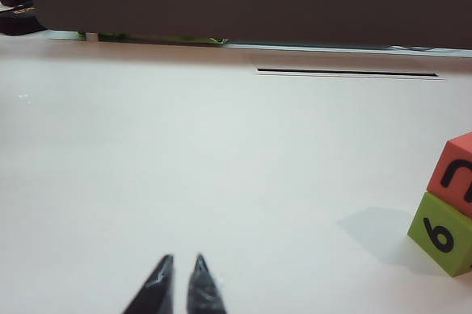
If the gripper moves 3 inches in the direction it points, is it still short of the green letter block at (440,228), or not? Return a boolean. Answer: true
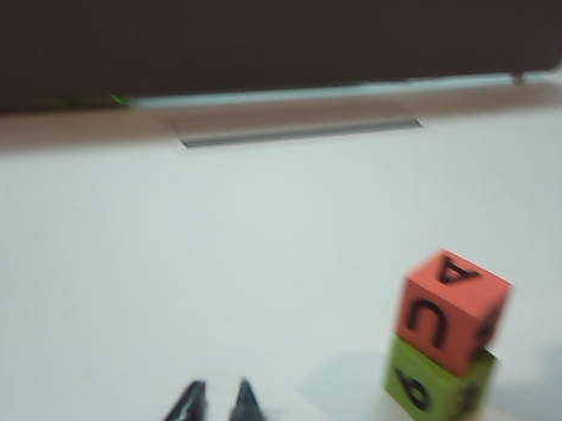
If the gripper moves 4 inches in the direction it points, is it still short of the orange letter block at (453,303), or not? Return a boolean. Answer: true
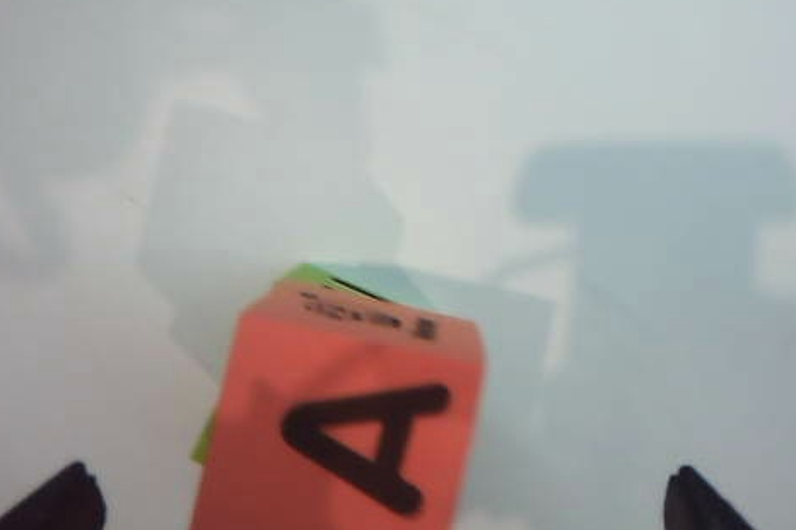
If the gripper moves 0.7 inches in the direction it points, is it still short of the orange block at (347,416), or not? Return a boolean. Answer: true
